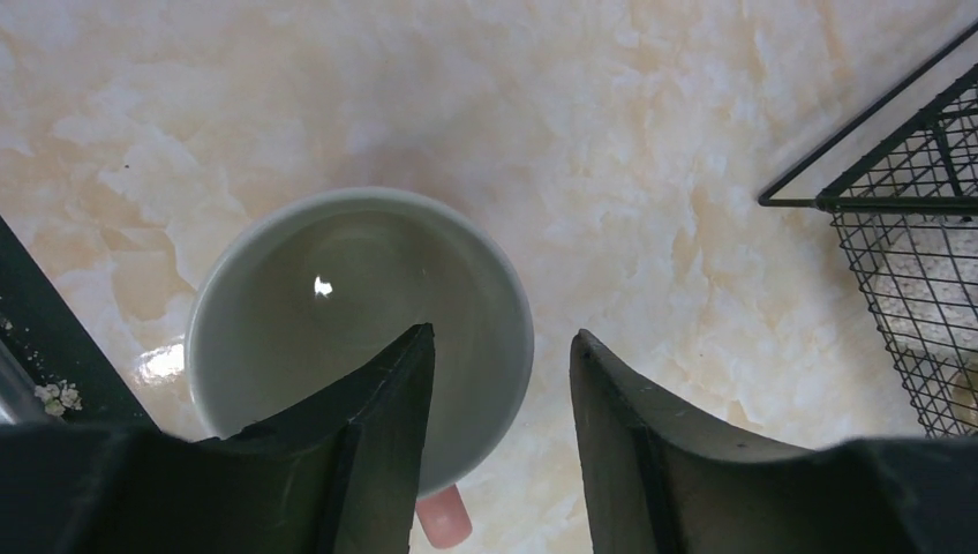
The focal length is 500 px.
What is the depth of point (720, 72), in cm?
24.9
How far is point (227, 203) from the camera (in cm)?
19.8
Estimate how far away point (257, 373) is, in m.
0.138
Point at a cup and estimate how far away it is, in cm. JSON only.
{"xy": [365, 262], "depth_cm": 20.7}
